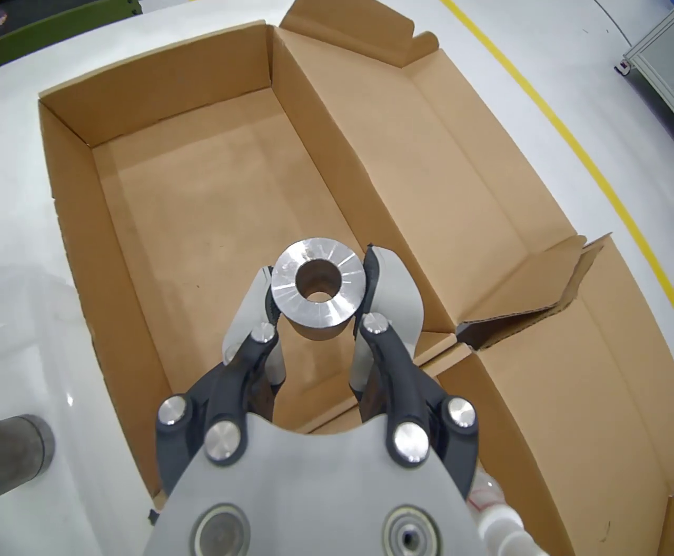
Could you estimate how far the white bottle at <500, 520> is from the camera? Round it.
10 cm
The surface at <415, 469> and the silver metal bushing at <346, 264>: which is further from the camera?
The silver metal bushing at <346, 264>
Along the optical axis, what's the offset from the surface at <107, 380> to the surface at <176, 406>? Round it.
-7 cm
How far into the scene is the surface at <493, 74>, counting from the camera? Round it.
127 cm
